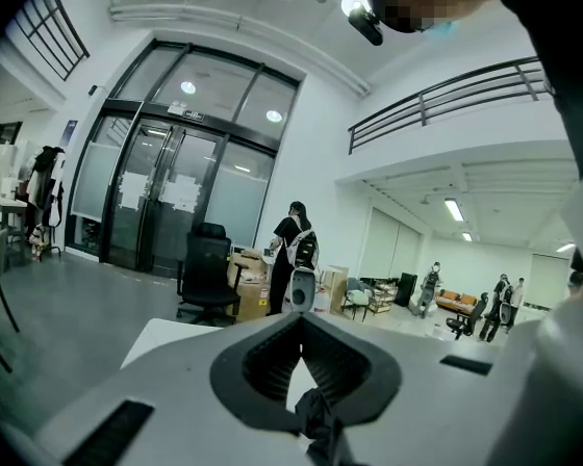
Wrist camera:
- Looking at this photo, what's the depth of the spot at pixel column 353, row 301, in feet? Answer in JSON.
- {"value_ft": 9.0}
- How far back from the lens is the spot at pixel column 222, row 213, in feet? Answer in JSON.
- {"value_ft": 8.2}
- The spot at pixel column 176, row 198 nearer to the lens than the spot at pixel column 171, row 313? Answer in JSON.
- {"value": false}
